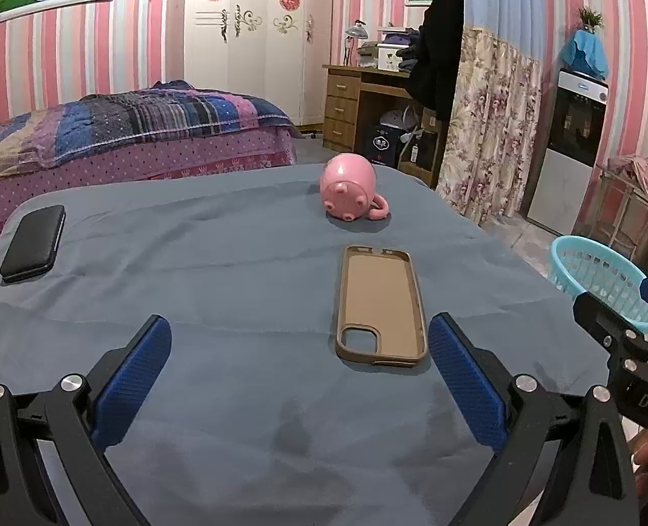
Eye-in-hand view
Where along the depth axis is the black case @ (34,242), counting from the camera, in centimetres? The depth is 27 cm.
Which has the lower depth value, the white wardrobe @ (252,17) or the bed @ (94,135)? Pretty sure it's the bed.
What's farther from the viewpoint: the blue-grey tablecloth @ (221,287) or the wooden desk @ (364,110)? The wooden desk is the farther one.
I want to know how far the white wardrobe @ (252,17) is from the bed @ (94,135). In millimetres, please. That's roughly 2103 mm.
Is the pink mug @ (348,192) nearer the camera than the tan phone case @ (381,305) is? no
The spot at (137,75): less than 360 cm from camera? yes
